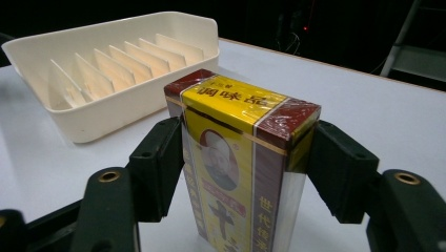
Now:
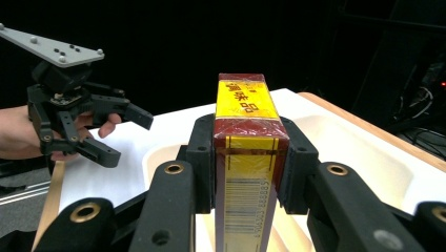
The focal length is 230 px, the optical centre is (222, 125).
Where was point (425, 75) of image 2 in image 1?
[291, 22]
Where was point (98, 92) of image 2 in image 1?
out of view
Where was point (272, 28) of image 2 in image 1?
out of view
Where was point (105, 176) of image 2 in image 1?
out of view
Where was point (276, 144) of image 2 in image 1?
moved
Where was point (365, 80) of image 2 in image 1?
[246, 29]
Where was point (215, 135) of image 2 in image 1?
moved
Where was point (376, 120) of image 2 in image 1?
hidden
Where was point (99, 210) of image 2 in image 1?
on the gripper
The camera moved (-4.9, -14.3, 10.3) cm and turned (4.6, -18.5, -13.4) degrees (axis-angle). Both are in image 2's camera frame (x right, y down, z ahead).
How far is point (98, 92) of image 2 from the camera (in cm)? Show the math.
In image 1: out of view, so can't triangulate
Depth by eye ≈ 30.6 cm
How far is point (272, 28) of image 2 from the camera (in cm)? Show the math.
In image 1: out of view, so can't triangulate
Depth by eye ≈ 108.4 cm
